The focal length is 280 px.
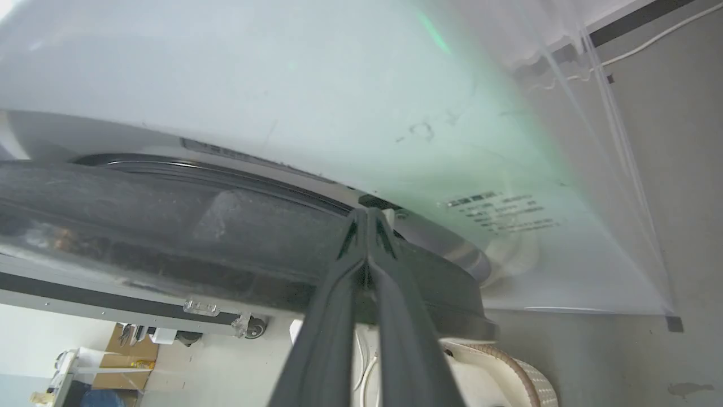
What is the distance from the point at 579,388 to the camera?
41.5cm

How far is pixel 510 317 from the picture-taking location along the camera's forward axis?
52.4 cm

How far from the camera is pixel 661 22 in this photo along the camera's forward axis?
49.5cm

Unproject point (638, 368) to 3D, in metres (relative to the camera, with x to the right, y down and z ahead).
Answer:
(0.398, 0.242, 0.374)

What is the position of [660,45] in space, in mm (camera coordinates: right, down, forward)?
(561, -290, 487)

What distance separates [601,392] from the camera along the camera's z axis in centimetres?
39.4

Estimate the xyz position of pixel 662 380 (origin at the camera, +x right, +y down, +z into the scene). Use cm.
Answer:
(41.3, 24.8, 34.9)

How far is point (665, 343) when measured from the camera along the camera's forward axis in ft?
1.19

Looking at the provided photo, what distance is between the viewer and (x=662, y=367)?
1.164 ft

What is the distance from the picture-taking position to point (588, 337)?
1.416 ft

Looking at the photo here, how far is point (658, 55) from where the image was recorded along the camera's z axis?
0.48m

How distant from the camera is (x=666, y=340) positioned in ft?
1.19

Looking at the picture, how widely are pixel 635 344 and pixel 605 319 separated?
4.7 cm
